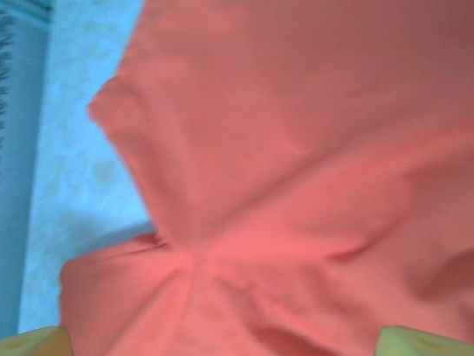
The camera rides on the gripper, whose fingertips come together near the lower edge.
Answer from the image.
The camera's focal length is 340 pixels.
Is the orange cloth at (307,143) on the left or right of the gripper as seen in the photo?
Right

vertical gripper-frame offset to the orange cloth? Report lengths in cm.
1.1 centimetres up

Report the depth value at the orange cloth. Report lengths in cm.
24.5 centimetres

